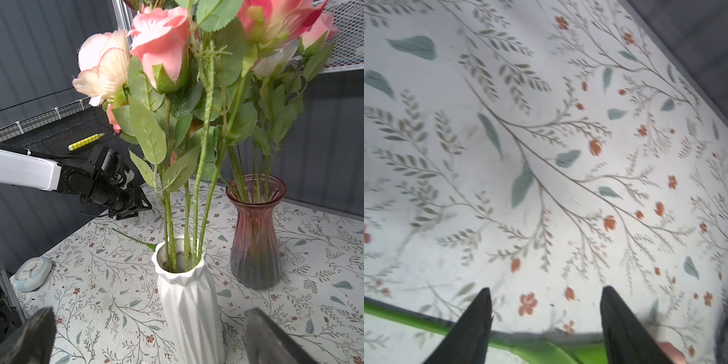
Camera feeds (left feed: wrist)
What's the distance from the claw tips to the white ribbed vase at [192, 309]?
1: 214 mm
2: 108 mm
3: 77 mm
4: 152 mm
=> 1: 214 mm
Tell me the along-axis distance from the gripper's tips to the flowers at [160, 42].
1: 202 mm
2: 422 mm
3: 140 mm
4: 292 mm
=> 3: 140 mm
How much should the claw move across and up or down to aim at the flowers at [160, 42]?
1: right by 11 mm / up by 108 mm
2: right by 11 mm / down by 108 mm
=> 1: right by 11 mm / up by 108 mm
